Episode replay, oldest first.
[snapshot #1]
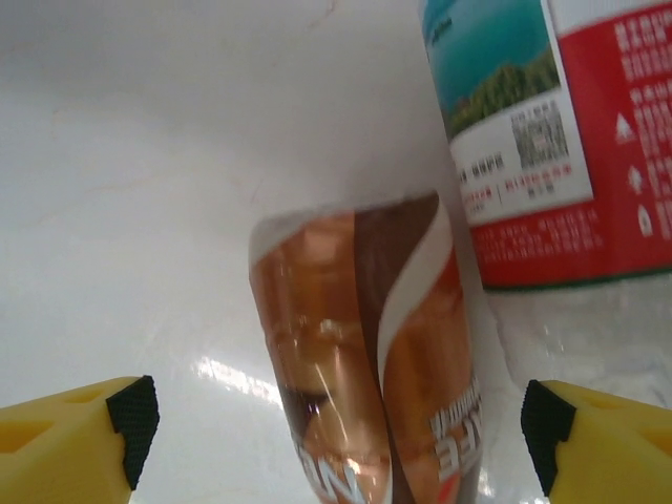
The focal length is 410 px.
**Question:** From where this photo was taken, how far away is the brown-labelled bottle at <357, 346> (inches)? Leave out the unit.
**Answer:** 3.8

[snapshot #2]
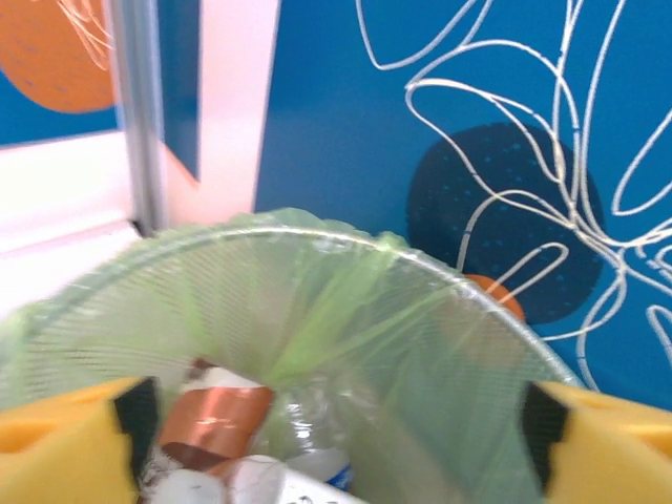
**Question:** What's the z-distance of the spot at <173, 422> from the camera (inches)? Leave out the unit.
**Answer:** 9.2

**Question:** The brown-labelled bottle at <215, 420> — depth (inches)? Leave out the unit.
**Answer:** 9.0

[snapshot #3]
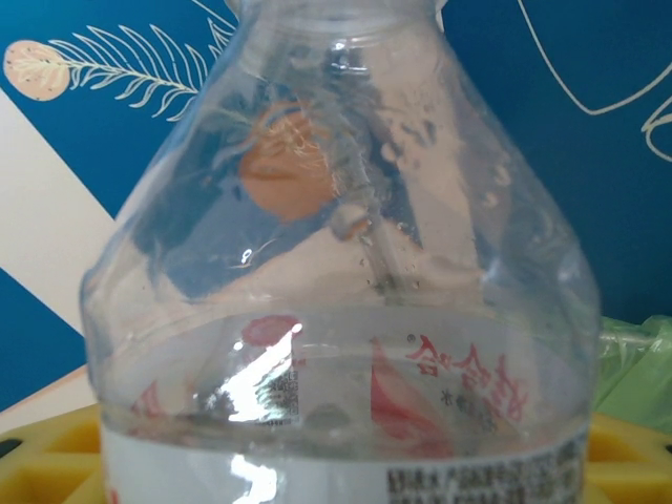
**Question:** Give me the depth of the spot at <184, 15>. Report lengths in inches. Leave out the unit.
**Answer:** 15.5

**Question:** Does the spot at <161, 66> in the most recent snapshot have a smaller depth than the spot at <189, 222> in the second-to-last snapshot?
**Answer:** Yes.

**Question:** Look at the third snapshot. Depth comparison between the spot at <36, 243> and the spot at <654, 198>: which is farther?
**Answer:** spot at <36, 243>

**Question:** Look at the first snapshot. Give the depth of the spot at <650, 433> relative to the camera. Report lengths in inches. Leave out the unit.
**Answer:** 2.7

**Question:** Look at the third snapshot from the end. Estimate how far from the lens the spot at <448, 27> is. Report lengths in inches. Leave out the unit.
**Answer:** 4.2

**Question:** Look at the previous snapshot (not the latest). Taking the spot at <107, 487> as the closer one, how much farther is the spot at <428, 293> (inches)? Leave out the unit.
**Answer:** 5.9

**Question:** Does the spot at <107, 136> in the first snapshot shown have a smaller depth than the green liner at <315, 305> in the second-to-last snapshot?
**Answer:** Yes.

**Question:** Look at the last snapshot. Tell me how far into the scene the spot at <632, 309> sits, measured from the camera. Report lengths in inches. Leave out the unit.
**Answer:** 8.6

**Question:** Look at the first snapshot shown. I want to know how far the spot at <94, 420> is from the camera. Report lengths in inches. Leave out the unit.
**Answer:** 2.9

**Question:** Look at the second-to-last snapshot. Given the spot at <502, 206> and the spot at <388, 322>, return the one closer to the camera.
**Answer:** spot at <502, 206>

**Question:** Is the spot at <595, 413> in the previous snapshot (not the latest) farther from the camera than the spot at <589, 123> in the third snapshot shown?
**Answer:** No.

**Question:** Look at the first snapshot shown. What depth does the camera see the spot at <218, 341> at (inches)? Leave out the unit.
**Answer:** 7.1

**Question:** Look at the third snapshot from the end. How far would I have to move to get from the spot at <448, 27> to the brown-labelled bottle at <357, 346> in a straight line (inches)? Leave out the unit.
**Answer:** 3.3

